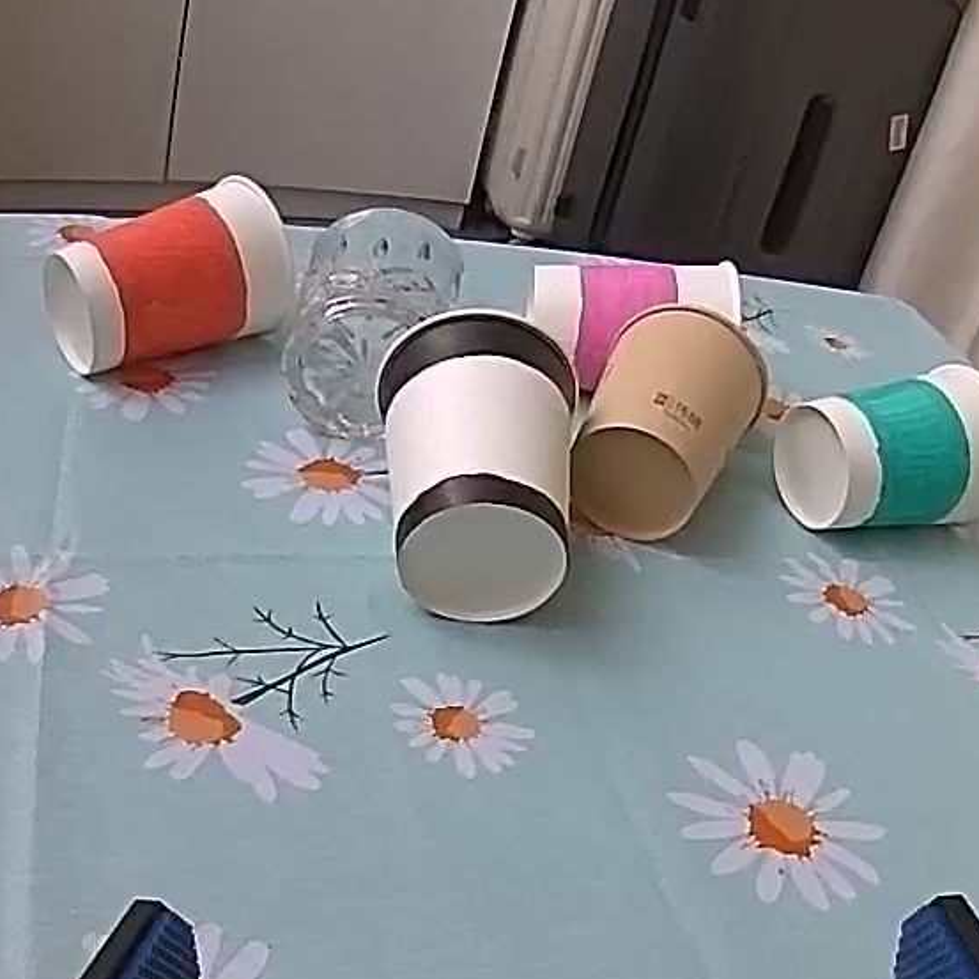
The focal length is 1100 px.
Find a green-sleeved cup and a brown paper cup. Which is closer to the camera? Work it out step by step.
Green-sleeved cup: pixel (896, 450), depth ≈ 42.8 cm
Brown paper cup: pixel (666, 445), depth ≈ 38.6 cm
Comparison: 38.6 < 42.8
Closer: brown paper cup
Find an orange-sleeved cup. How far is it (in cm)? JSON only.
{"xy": [170, 294], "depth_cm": 40.3}
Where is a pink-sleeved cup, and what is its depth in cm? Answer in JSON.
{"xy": [631, 303], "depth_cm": 45.5}
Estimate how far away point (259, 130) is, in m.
1.524
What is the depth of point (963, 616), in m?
0.438
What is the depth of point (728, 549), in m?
0.432
